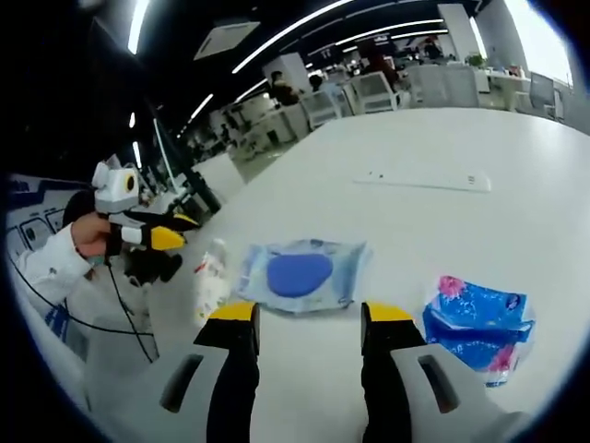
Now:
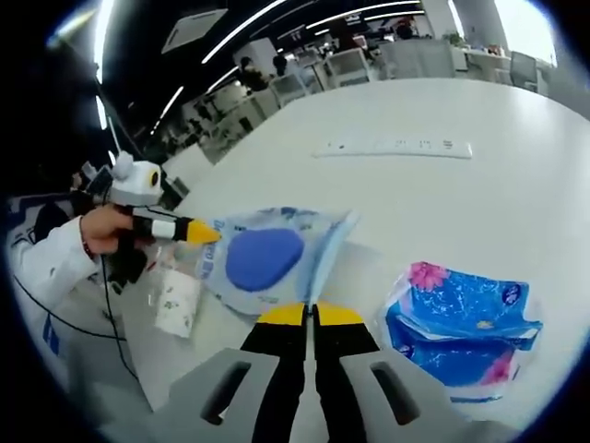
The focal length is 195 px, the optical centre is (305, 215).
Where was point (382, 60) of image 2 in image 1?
[408, 81]
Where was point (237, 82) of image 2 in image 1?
[265, 94]
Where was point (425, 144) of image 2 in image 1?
[452, 178]
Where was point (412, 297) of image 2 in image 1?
[440, 300]
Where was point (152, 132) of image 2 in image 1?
[178, 136]
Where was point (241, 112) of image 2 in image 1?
[269, 124]
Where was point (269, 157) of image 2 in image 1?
[312, 177]
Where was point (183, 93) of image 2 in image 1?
[212, 101]
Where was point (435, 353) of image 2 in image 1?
[457, 343]
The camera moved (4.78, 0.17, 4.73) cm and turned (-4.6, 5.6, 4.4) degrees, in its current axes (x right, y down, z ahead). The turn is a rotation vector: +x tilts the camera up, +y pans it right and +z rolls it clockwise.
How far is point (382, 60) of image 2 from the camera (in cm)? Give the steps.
Same point in image 1: (408, 81)
Lens distortion: too large to triangulate
Depth by eye ≈ 189.8 cm
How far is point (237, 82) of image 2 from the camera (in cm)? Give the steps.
Same point in image 1: (265, 94)
Lens distortion: too large to triangulate
Depth by eye ≈ 404.3 cm
